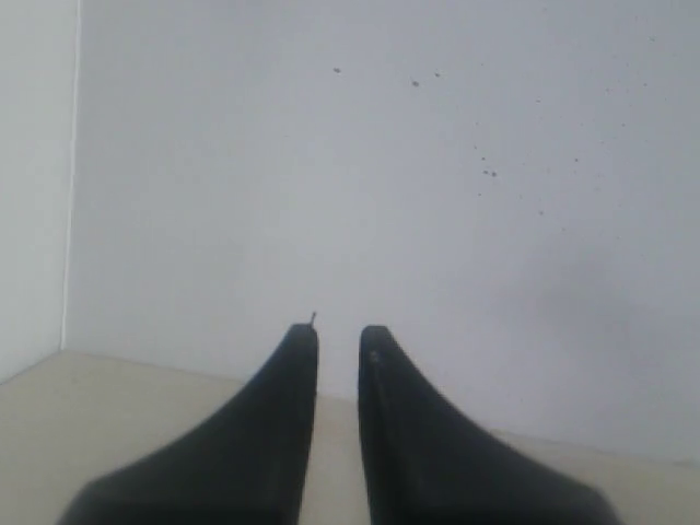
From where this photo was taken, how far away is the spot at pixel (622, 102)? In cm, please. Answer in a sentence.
I'd say 54.2 centimetres.
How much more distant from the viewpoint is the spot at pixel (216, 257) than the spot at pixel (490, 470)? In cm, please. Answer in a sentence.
The gap is 53.8 centimetres.
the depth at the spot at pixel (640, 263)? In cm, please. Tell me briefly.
Maybe 58.1 centimetres.
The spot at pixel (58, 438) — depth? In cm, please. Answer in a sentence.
It's about 51.4 centimetres away.
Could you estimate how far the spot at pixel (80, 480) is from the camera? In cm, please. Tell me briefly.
Looks like 46.1 centimetres.
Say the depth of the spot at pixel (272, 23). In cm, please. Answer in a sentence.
That's 54.5 centimetres.
